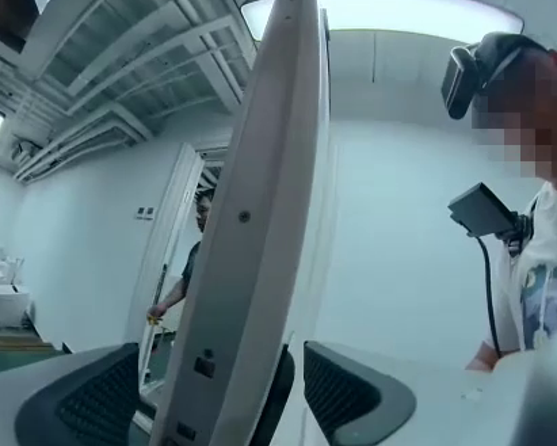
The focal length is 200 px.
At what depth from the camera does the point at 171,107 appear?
6.001ft

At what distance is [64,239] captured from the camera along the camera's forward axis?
161.9 centimetres

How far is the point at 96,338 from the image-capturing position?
118.4 cm

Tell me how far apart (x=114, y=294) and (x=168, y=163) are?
1294mm

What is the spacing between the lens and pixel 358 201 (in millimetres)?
1028

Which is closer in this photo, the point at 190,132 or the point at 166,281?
the point at 166,281

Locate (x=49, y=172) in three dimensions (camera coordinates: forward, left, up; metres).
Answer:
(2.116, 3.802, 1.047)

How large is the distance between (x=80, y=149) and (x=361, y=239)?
3384 mm

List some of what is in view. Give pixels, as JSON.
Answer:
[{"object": "bright ceiling panel", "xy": [385, 8]}]

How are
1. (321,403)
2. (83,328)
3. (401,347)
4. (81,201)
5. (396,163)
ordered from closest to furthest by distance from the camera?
(321,403) < (401,347) < (396,163) < (83,328) < (81,201)

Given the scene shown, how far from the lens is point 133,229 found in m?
1.481

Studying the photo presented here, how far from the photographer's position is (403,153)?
3.573 feet

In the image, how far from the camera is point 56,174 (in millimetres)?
2141

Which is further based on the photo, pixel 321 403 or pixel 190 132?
pixel 190 132

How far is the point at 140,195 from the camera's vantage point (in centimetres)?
159.0

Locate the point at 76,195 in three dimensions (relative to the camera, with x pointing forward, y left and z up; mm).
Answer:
(1809, 2513, 441)

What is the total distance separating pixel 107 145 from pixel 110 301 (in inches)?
72.21

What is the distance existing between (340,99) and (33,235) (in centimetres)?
443.6
